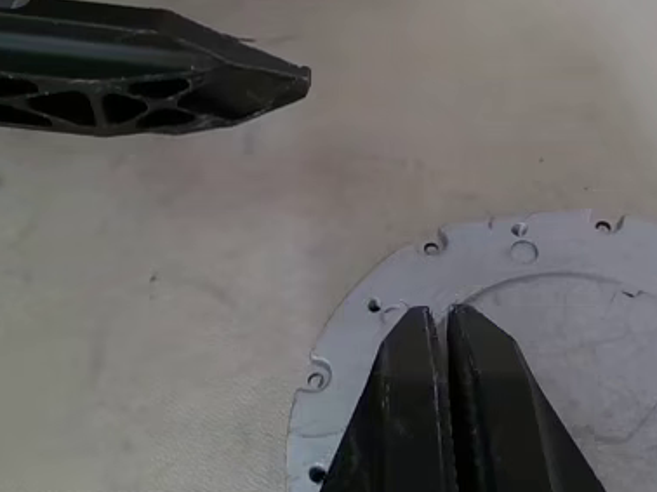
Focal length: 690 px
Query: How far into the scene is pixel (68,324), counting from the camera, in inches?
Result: ~6.4 inches
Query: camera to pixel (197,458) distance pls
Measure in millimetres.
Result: ~142 millimetres
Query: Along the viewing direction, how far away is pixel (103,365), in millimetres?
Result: ~156 millimetres
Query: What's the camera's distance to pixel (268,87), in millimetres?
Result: ~128 millimetres
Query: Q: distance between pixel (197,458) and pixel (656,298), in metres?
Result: ~0.094 metres
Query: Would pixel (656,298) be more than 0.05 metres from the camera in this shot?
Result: yes
